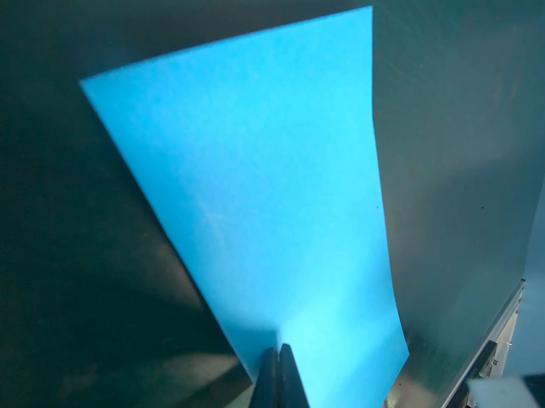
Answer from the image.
**Question:** Relative to the camera, is pixel (524, 253) farther off than pixel (485, 271)?
**Answer:** yep

**Question:** Depth reading at pixel (140, 65)?
**Answer:** ~55 millimetres

**Question:** Depth estimate for pixel (284, 159), please.
**Answer:** ~78 millimetres

**Question:** Depth estimate for pixel (290, 159), please.
**Answer:** ~79 millimetres

